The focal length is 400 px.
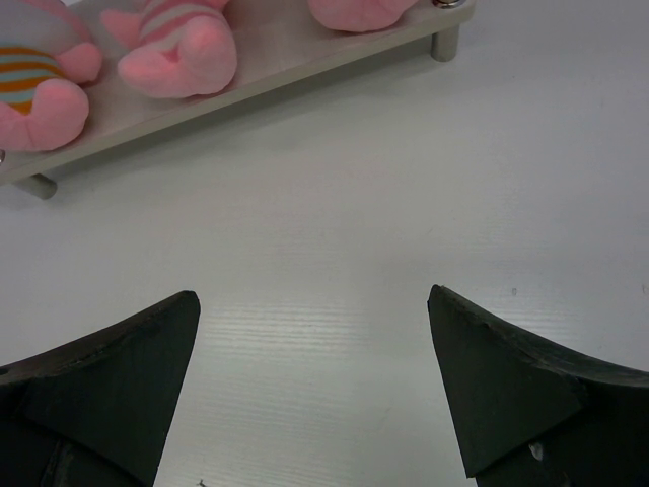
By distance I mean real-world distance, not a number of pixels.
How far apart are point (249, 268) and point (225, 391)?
0.353ft

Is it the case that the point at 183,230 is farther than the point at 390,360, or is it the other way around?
the point at 183,230

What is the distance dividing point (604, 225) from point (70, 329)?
48.7 centimetres

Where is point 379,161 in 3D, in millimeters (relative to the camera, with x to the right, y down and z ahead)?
(50, -79, 375)

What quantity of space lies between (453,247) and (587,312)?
0.358 feet

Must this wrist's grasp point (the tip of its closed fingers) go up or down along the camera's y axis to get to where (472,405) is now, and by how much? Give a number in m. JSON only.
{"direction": "down", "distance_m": 0.023}

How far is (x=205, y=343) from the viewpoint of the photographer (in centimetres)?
35.4

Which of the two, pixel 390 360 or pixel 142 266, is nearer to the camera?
pixel 390 360

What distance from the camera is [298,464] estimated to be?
307 millimetres

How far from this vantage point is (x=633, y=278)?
30.0 centimetres

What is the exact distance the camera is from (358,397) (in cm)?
31.3

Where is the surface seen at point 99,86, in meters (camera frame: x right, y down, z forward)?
(-0.220, -0.155, 0.385)

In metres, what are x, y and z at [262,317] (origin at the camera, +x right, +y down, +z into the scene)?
(-0.056, 0.062, 0.351)

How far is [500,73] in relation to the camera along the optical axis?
0.379m

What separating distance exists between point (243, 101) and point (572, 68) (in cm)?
32.3

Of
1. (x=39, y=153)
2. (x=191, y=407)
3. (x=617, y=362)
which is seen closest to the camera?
(x=617, y=362)

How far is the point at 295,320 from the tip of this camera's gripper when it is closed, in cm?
20.0

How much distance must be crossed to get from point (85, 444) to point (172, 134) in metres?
0.412

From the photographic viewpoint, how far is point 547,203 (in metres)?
0.331

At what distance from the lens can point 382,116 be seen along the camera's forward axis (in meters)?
0.390

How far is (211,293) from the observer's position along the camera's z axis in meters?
0.368

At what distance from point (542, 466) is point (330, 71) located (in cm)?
41.6

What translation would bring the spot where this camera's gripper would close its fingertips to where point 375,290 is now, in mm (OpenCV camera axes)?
(47, 18, 188)

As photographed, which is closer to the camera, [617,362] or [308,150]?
[617,362]

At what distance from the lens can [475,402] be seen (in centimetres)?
10.3

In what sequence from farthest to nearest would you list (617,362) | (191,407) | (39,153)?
(39,153), (191,407), (617,362)

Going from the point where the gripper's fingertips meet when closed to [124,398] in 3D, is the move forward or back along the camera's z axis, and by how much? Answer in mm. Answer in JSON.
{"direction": "back", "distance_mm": 55}
